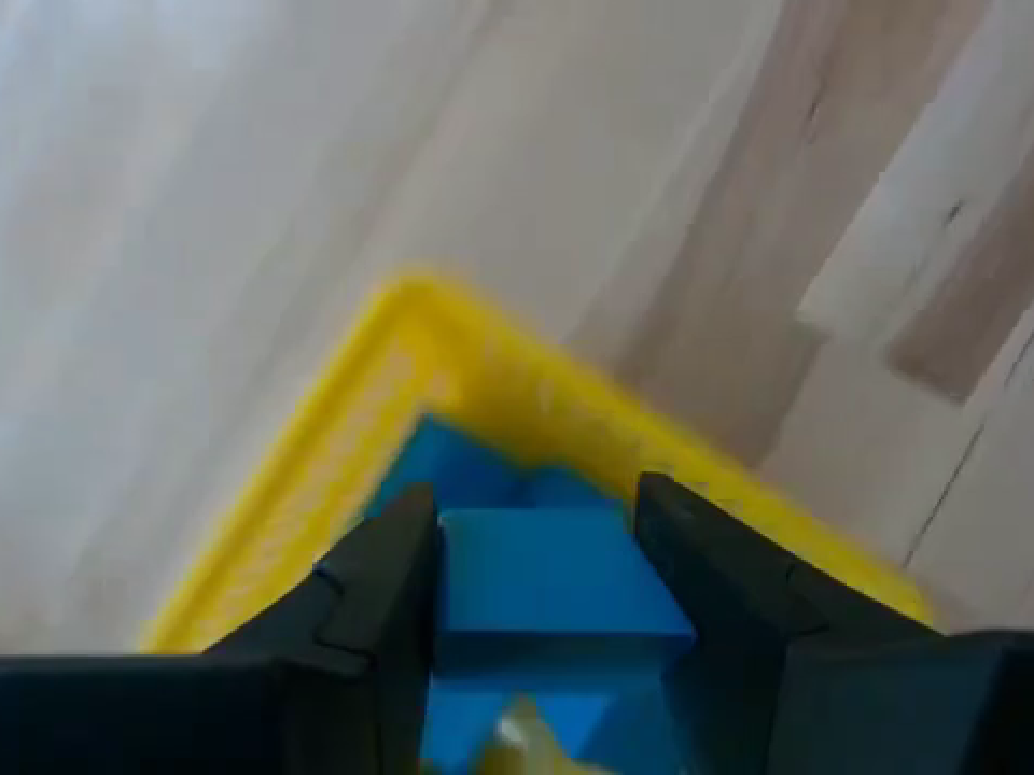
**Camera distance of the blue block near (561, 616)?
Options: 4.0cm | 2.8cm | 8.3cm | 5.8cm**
8.3cm

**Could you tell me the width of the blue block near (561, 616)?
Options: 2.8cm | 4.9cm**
2.8cm

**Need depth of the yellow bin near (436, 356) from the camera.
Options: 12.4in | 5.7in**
5.7in

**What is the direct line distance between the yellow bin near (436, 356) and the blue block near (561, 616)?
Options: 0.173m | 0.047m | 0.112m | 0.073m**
0.073m

